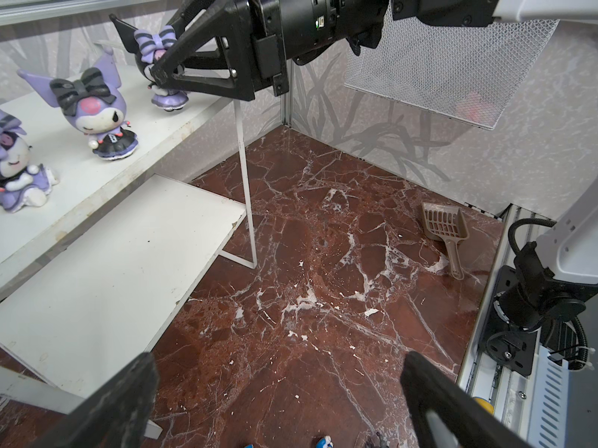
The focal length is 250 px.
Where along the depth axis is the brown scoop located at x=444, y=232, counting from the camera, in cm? approximately 60.2 centimetres
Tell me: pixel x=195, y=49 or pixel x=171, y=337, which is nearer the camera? pixel x=195, y=49
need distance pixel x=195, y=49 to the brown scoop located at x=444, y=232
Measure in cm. approximately 60.0 centimetres
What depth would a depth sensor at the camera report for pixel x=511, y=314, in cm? approximately 45.8 centimetres
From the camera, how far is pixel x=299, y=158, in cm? approximately 78.2 centimetres
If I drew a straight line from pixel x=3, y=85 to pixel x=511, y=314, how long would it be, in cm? approximately 90.0 centimetres
